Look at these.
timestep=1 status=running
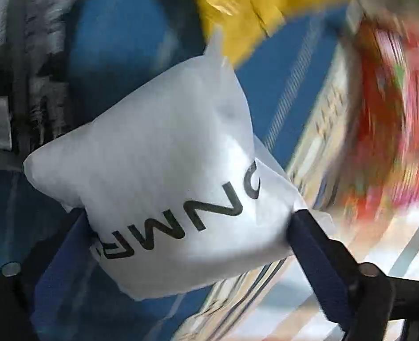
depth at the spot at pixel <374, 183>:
5 inches
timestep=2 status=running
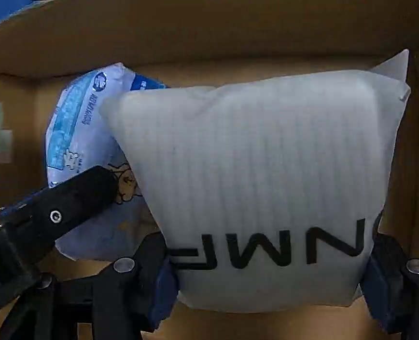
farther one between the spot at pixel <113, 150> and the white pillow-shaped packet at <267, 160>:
the spot at pixel <113, 150>
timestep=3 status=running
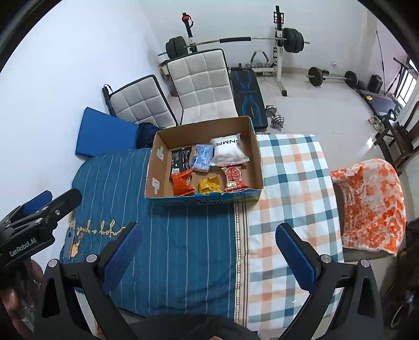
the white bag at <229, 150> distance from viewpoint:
20 inches
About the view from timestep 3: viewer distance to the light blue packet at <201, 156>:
22 inches
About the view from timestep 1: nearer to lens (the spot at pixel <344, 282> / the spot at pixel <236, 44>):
the spot at pixel <344, 282>
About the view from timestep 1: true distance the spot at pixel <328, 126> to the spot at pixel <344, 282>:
3 inches
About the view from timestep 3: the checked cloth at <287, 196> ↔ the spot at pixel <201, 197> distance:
11 inches
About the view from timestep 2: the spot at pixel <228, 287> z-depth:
4 inches
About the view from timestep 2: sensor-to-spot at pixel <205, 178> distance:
3 inches
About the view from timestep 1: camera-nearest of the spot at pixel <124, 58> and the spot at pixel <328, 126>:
the spot at pixel <124, 58>
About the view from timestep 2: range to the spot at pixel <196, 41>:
6 inches
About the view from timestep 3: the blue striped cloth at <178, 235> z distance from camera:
19 inches
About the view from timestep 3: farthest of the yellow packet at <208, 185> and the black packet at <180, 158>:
the black packet
